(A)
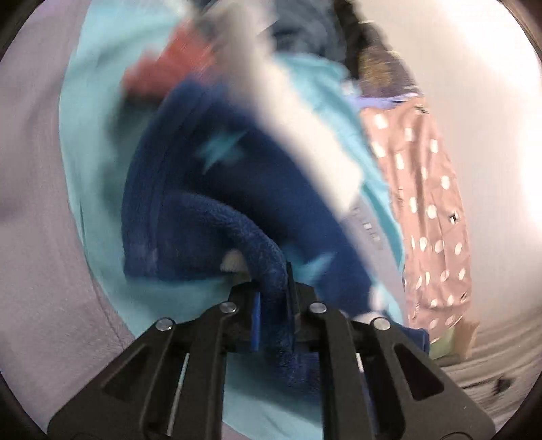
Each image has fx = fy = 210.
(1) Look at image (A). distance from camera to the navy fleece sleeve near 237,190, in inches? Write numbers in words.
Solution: Four inches.
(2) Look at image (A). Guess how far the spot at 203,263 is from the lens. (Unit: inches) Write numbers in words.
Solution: Four inches.
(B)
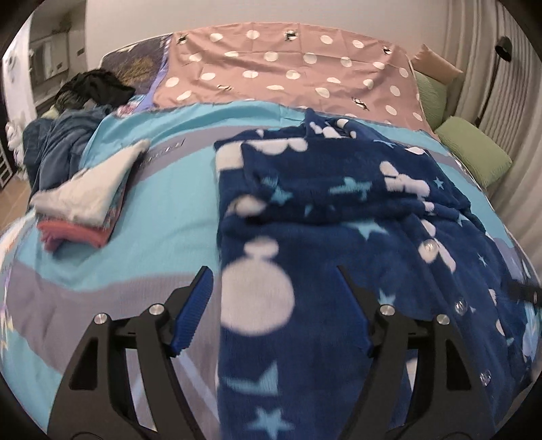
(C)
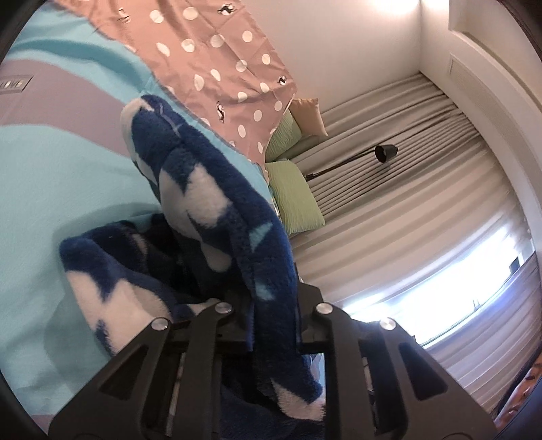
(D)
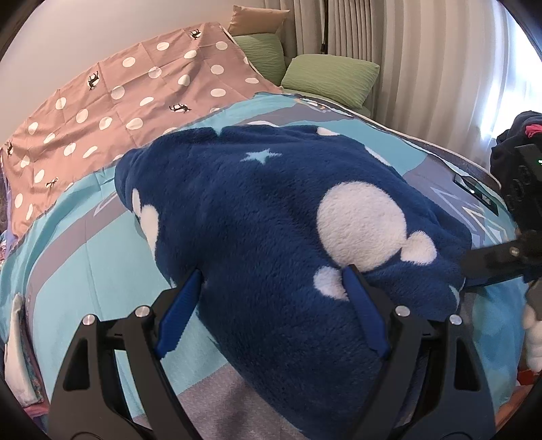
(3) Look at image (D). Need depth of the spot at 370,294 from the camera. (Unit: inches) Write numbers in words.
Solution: Three inches.
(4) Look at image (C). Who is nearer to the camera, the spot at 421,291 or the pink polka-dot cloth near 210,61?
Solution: The pink polka-dot cloth near 210,61.
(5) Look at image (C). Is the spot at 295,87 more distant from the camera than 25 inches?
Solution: Yes.
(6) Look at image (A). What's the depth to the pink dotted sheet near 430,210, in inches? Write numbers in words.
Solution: Thirty-one inches.
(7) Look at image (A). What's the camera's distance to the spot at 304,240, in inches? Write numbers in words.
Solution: Five inches.
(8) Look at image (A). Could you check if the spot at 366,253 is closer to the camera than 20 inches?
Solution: Yes.
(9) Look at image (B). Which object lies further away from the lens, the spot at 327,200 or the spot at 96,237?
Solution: The spot at 96,237.
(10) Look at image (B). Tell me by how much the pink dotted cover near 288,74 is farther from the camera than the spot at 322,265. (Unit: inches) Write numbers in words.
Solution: Twenty-six inches.
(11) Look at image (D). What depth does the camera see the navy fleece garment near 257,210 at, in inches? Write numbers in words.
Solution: Four inches.
